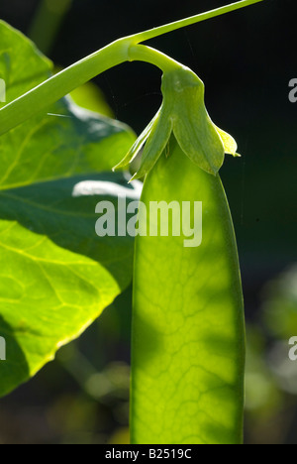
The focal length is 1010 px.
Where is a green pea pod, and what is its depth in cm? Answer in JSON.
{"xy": [187, 314], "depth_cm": 14.9}
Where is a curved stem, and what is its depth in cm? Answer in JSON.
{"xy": [152, 58], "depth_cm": 13.9}
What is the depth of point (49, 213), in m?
0.184
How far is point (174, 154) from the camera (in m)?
0.148
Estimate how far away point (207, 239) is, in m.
0.144
